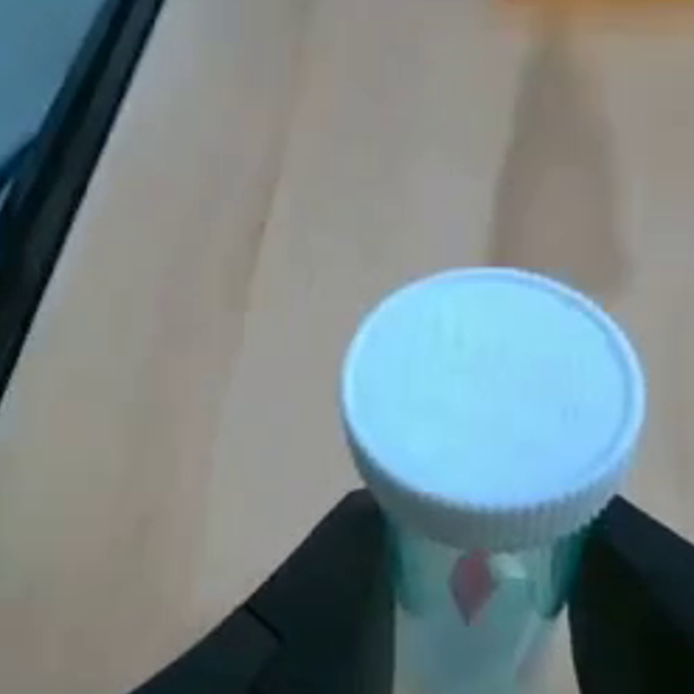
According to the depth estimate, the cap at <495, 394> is 8cm from the camera.
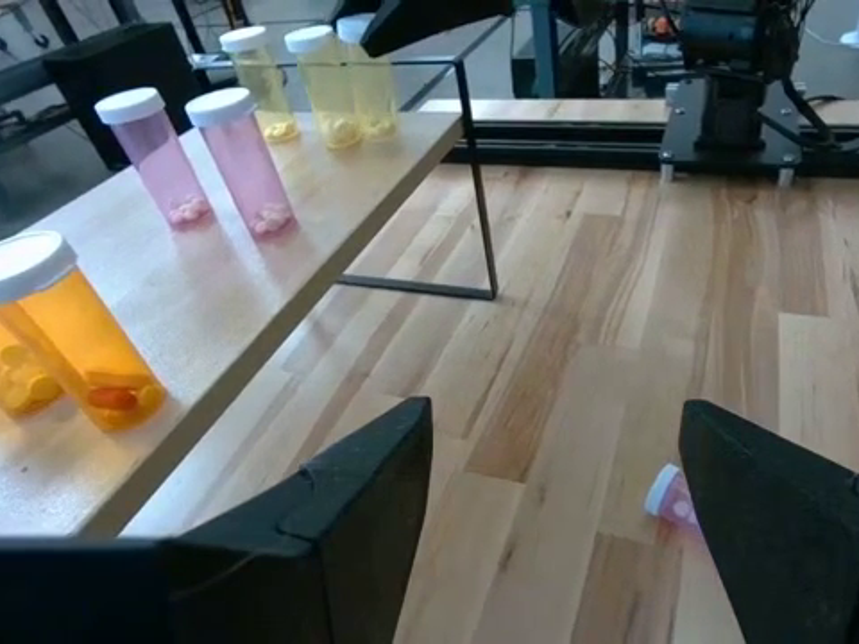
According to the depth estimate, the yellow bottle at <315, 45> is 31cm from the camera.
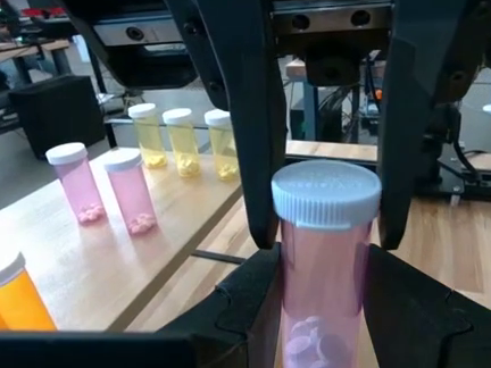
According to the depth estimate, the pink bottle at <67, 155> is 27cm from the camera.
